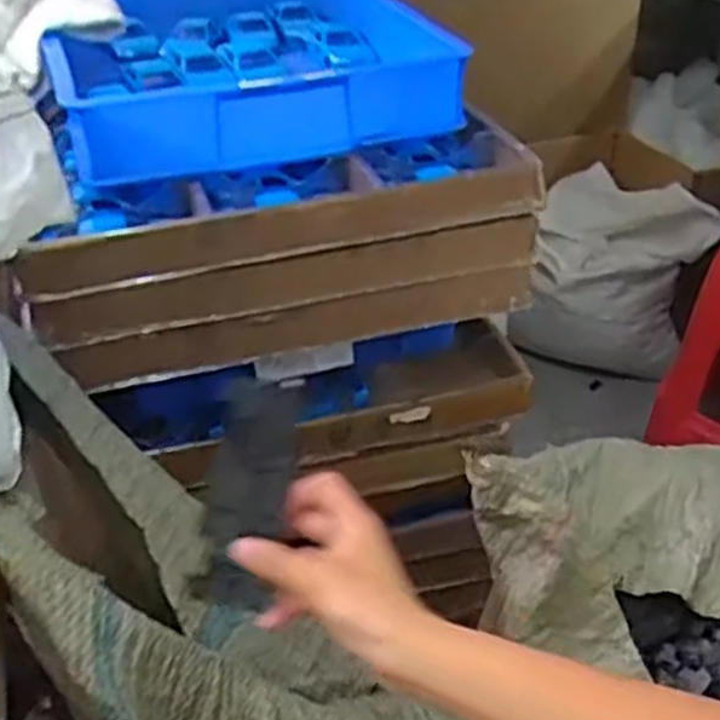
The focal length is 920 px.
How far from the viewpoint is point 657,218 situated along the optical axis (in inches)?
71.06

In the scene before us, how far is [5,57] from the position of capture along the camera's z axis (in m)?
0.904

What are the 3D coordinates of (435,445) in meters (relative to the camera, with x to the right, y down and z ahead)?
(0.079, 0.091, 0.968)

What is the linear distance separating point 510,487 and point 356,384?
30.6 cm

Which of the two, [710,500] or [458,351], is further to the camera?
[458,351]

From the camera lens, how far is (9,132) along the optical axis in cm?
48.8

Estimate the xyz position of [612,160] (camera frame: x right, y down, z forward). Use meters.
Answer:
(0.585, -0.462, 2.102)

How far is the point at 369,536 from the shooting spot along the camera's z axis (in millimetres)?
491

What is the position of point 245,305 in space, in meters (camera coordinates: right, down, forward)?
(-0.101, -0.048, 0.811)

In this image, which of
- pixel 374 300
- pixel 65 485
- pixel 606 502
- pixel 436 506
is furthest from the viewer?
pixel 436 506

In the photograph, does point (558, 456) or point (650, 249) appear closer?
point (558, 456)

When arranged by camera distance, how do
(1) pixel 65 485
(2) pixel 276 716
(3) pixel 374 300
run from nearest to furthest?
(2) pixel 276 716, (1) pixel 65 485, (3) pixel 374 300

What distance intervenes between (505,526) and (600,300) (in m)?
1.171

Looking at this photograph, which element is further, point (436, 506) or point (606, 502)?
point (436, 506)

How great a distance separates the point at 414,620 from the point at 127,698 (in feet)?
0.488

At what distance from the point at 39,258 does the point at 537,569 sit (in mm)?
449

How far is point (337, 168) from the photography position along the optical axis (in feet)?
2.798

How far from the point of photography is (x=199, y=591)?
0.519 meters

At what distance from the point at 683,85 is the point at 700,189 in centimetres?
60.6

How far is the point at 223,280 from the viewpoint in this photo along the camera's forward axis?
31.07 inches

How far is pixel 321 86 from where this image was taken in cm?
79.2

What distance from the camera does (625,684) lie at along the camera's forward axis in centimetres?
40.9

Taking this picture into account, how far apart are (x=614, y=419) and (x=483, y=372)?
90.8 centimetres
